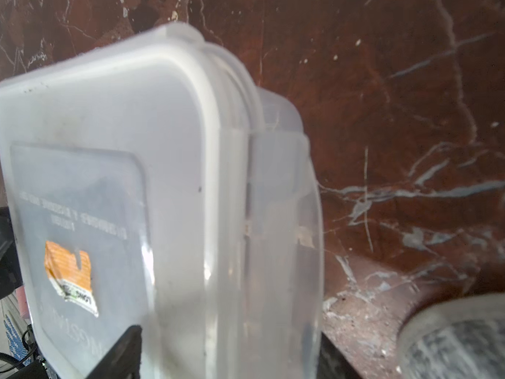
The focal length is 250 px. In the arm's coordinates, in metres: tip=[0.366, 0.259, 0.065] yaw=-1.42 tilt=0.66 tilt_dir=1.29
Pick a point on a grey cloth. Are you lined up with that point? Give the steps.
Grey cloth: pixel (488, 353)
Spot straight below the gripper: (282, 270)
Gap right in the picture ≈ 0.081 m
Gap up in the picture ≈ 0.004 m
Picture right, in the arm's axes = (cos(yaw), sin(yaw)) = (cos(-1.42), sin(-1.42)) = (0.150, -0.989)
Picture up, in the arm's axes = (-sin(yaw), cos(yaw)) = (0.989, 0.150)
Move = gap right · picture right + gap up · picture up = 0.081 · (0.150, -0.989) + 0.004 · (0.989, 0.150) = (0.016, -0.080) m
Target = tip + move = (0.366, 0.259) + (0.016, -0.080) = (0.382, 0.179) m
Length of the move = √(0.016² + (-0.080)²) = 0.082 m
Lined up (within 0.02 m)? 0.082 ≥ 0.02, so no
